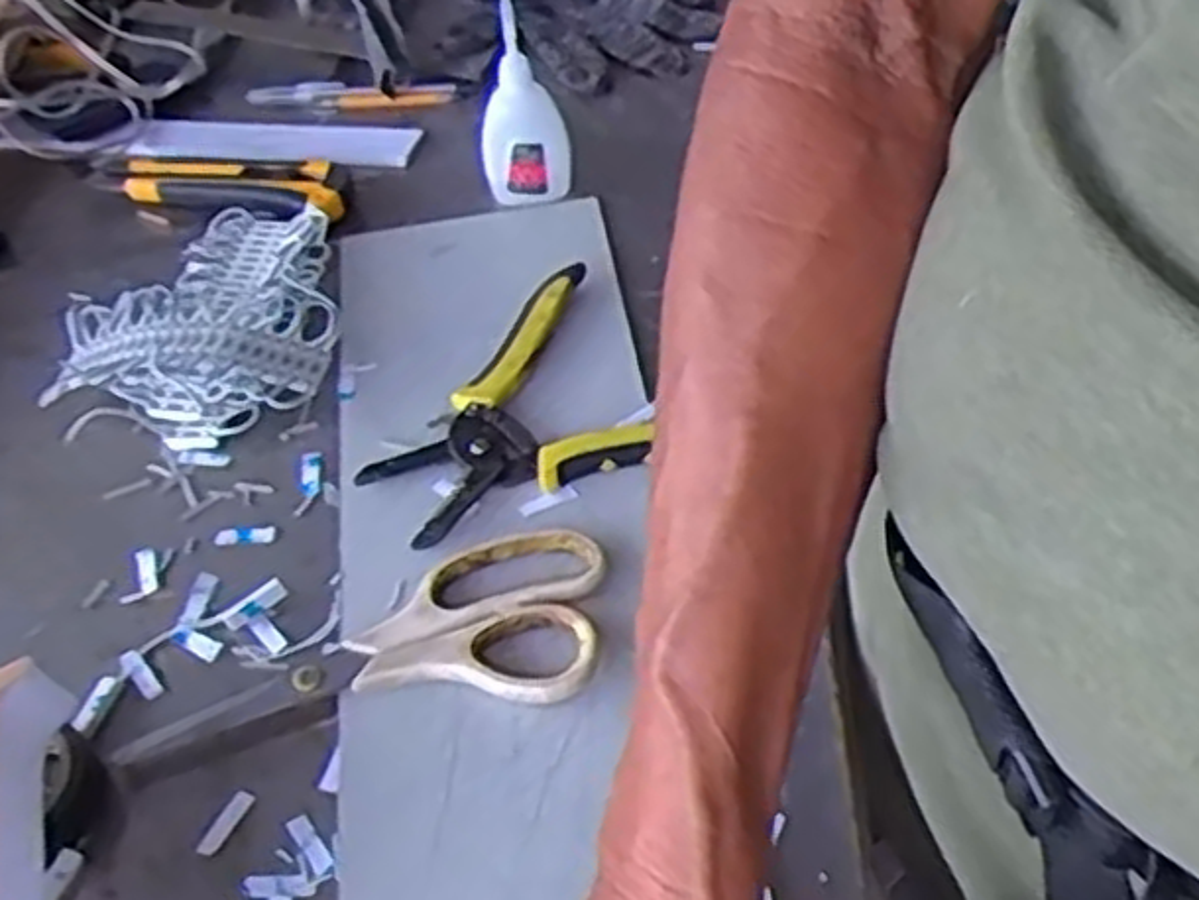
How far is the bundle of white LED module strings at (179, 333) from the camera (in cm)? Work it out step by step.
Endpoints: (38, 405), (327, 244)
Actual size ≈ 16.1 cm
Size in the image = √((327 - 38)² + (405 - 244)²) = 331 px
Focal length ≈ 1250 px
Depth = focal length × actual size / size in the image = 1250 × 16.1 / 331 = 60.8 cm
